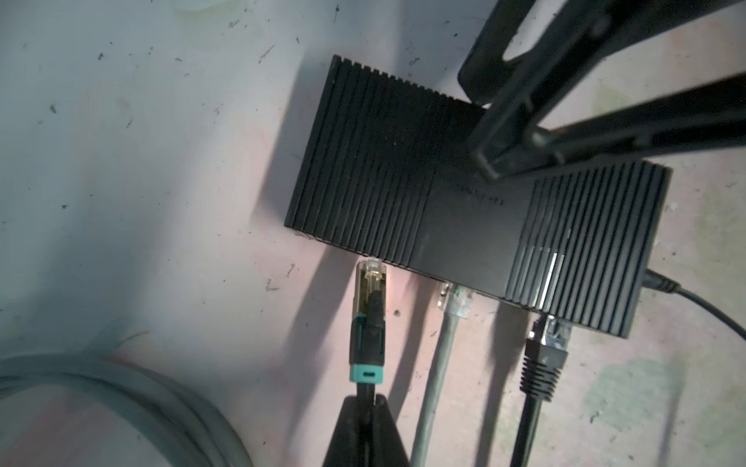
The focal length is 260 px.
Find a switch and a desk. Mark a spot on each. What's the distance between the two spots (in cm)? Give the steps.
Switch: pixel (363, 162), depth ≈ 11.2 cm
Desk: pixel (161, 162), depth ≈ 13.3 cm
Offset across the image ≈ 10.2 cm
Depth offset = 13.3 − 11.2 = 2.1 cm
Distance = √(offset across the image² + depth offset²) = √(10.2² + 2.1²) = 10.4 cm
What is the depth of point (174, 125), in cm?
13.3
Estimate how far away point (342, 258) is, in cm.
13.1
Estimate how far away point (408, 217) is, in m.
0.109
